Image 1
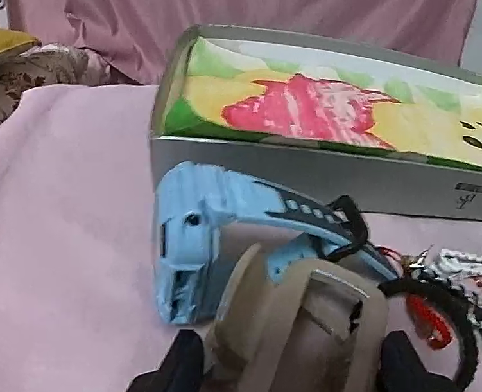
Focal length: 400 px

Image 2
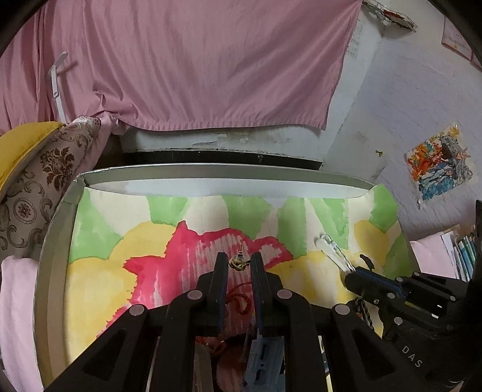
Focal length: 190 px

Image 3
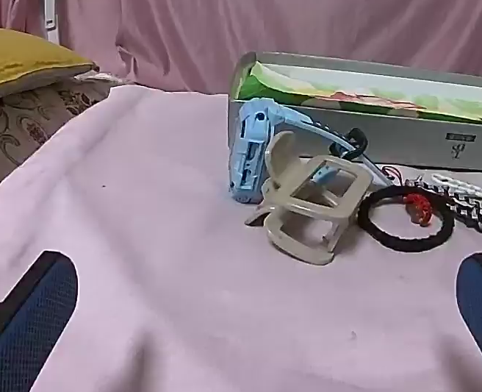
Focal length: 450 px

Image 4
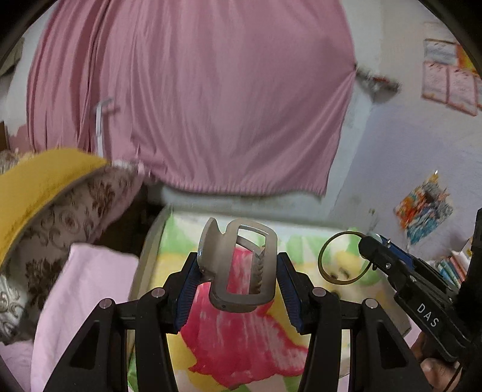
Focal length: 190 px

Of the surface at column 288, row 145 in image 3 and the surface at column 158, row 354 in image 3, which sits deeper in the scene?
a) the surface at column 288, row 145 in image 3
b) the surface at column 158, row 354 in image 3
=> a
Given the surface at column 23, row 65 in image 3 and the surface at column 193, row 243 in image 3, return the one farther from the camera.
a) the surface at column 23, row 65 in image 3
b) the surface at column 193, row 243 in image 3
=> a
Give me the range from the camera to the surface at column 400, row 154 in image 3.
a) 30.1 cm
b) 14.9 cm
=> a
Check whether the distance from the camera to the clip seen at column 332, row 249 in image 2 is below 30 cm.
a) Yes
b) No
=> a
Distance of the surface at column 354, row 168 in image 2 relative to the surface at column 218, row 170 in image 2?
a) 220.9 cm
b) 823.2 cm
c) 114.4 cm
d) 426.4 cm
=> c
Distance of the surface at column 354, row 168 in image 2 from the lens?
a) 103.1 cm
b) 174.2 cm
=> a
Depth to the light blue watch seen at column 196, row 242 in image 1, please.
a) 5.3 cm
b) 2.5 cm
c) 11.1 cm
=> c
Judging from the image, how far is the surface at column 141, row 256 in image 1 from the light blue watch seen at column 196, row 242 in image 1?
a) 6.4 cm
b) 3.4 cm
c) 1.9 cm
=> a
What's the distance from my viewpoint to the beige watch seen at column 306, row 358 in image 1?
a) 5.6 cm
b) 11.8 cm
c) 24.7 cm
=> b
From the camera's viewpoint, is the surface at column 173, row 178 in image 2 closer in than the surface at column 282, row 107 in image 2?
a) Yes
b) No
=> a
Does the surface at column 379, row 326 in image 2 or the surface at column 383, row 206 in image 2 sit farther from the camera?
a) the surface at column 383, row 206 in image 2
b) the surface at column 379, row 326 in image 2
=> a
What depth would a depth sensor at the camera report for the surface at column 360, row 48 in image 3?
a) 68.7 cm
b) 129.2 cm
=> b
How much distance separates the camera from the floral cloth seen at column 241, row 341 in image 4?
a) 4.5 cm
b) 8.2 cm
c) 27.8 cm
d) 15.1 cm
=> d
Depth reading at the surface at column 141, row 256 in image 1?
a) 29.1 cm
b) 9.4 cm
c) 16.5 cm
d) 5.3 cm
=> c
